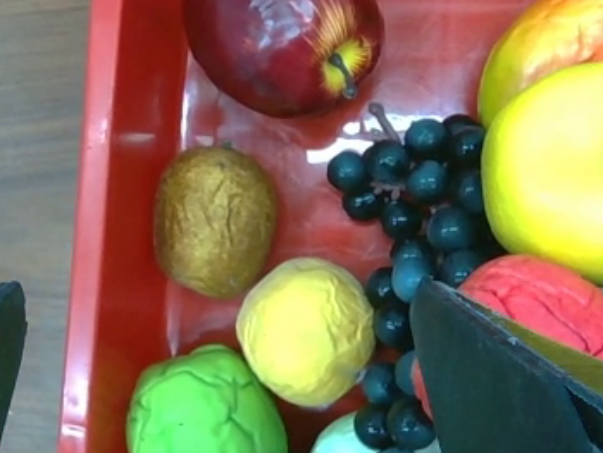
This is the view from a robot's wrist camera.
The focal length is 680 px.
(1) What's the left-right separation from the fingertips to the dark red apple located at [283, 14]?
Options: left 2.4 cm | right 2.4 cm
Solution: right 2.4 cm
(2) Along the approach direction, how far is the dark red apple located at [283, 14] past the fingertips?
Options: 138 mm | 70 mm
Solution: 138 mm
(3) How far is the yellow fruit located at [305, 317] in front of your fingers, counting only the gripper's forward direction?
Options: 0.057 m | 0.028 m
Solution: 0.057 m
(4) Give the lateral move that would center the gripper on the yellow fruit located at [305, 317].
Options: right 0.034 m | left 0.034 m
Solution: right 0.034 m
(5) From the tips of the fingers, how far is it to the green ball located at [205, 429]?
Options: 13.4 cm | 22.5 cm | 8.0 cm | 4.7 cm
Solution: 13.4 cm
